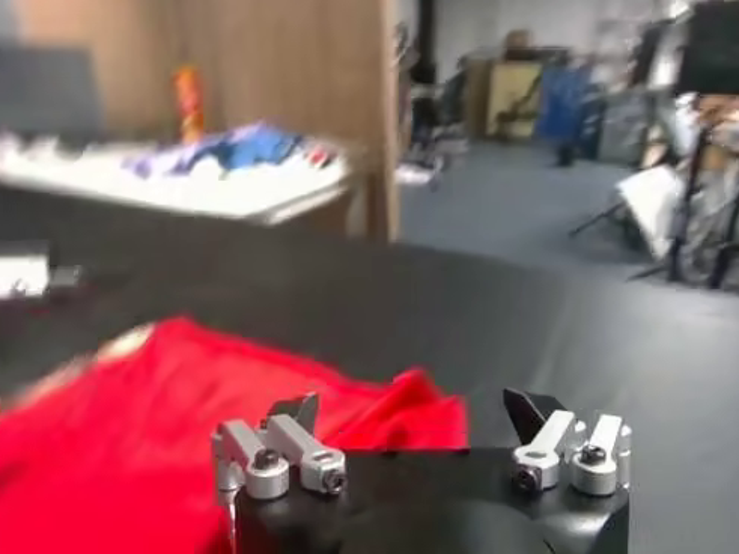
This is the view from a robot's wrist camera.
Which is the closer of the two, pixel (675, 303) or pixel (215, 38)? pixel (675, 303)
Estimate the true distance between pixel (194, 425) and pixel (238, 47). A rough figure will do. about 134 centimetres
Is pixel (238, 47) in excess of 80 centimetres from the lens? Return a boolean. true
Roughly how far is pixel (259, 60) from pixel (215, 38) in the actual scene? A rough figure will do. about 14 centimetres
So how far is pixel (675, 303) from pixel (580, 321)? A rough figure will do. about 12 centimetres
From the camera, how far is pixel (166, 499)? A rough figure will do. about 29 centimetres
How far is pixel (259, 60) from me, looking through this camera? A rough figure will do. about 143 centimetres
